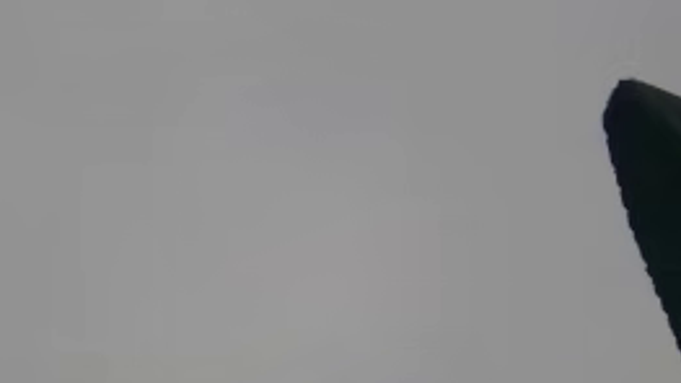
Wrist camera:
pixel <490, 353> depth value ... 276mm
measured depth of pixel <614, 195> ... 336mm
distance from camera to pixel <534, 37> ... 400mm
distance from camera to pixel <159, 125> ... 313mm
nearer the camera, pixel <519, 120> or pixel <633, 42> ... pixel <519, 120>
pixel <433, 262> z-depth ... 295mm
